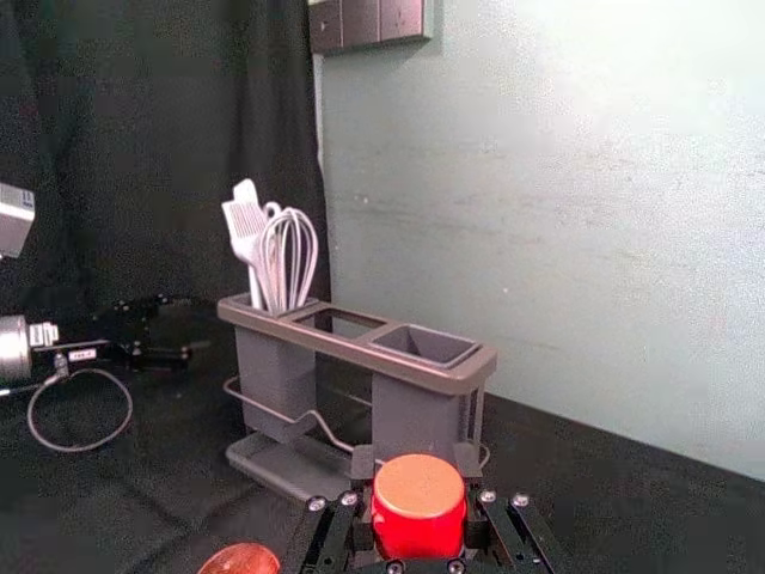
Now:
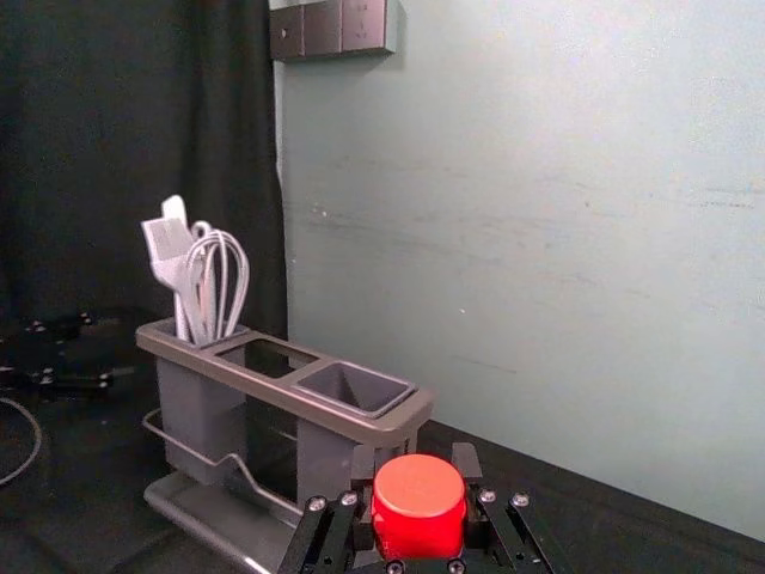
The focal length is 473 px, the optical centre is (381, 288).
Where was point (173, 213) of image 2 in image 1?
[244, 196]
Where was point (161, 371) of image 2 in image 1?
[240, 339]
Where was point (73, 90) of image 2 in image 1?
[131, 91]
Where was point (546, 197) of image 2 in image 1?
[587, 174]
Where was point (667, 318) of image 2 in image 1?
[714, 290]
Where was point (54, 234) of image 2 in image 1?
[117, 228]
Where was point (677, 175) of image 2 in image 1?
[722, 145]
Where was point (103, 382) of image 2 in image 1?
[184, 353]
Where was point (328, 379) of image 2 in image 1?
[398, 339]
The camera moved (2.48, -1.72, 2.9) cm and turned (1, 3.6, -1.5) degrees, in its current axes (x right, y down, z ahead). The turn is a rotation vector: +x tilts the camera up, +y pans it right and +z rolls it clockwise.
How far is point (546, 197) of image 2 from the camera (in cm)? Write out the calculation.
Same point in image 1: (587, 174)
Lens distortion: small
Without the rotation = (587, 174) rotated by (-1, -3.6, 1.5) degrees = (555, 190)
Shift in x = 555 - 546 = 9 px, too small to triangulate
Depth by eye ≈ 72.0 cm
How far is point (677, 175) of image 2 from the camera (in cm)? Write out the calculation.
Same point in image 1: (722, 145)
Lens distortion: small
Without the rotation = (722, 145) rotated by (-1, -3.6, 1.5) degrees = (681, 168)
Shift in y = 168 - 175 = -7 px, too small to triangulate
Depth by eye ≈ 62.3 cm
